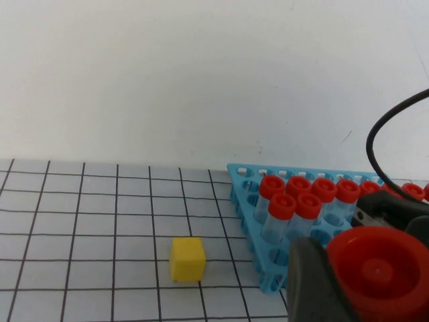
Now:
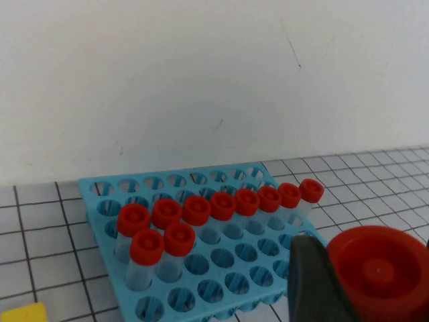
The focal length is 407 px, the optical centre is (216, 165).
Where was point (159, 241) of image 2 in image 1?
[292, 203]
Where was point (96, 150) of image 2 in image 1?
[243, 145]
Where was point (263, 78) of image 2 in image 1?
[394, 94]
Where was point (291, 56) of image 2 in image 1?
[423, 76]
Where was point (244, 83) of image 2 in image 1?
[375, 98]
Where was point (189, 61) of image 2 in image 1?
[327, 75]
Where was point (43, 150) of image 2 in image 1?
[204, 141]
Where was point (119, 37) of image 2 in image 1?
[273, 54]
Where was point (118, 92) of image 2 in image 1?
[266, 98]
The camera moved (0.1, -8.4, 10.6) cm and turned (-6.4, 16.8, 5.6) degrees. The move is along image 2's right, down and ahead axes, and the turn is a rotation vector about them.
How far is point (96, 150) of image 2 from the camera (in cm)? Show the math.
Same point in image 1: (243, 145)
Lens distortion: small
Corrected for the turn = (243, 145) rotated by (6.4, -16.8, -5.6) degrees = (117, 101)
Parallax in y = 101 - 150 = -49 px
Pixels from centre = 101 - 165 = -64 px
Depth = (focal length * move down - pixels from centre * move ahead) / parallax = (407 * (-8.4) - (-64) * 10.6) / (-49) = (-3418.8 - (-678.4)) / (-49) = -2740.4 / (-49) = 55.9 cm
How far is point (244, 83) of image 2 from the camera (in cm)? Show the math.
Same point in image 1: (375, 98)
Lens distortion: small
Corrected for the turn = (375, 98) rotated by (6.4, -16.8, -5.6) degrees = (242, 47)
Parallax in y = 47 - 83 = -36 px
Pixels from centre = 47 - 165 = -118 px
Depth = (focal length * move down - pixels from centre * move ahead) / parallax = (407 * (-8.4) - (-118) * 10.6) / (-36) = (-3418.8 - (-1250.8)) / (-36) = -2168 / (-36) = 60.2 cm
